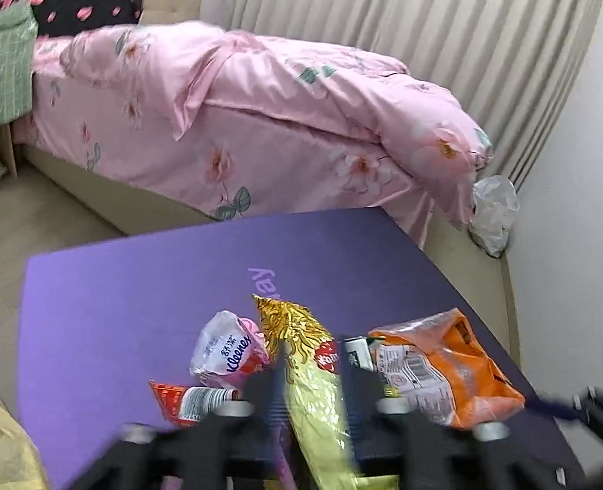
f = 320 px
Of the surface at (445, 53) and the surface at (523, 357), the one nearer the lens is the surface at (523, 357).
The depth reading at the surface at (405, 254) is 445mm.
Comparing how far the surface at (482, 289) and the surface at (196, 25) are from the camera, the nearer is the surface at (196, 25).
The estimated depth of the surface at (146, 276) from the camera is 299mm.
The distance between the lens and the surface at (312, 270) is 369mm.
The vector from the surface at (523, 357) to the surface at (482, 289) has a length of 460mm.
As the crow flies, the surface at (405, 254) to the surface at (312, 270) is 159mm.
